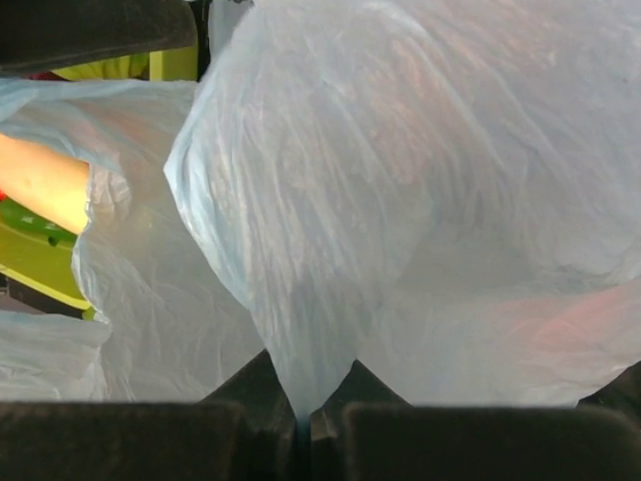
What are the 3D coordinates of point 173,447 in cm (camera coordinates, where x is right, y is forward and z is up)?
(-1.0, 3.2, -1.3)

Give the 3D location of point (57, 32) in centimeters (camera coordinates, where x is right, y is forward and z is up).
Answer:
(-8.2, 15.3, 6.4)

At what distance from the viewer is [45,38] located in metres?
0.151

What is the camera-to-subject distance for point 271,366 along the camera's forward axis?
0.316 feet

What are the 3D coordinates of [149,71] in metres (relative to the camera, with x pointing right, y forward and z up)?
(-0.114, 0.329, 0.112)

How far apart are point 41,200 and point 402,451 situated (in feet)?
1.386

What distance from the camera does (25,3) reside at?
0.475 ft

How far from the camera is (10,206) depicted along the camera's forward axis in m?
0.431

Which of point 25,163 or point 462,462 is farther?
point 25,163

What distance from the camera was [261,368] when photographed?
95 mm

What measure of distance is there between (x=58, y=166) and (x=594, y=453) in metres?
0.416

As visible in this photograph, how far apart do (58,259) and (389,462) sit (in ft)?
1.478

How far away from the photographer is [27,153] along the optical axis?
1.255ft

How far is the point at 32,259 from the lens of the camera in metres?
0.417

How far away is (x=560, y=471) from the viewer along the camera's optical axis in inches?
1.22

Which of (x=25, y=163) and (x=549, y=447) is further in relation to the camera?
(x=25, y=163)

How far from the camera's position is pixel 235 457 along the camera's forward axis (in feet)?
0.121
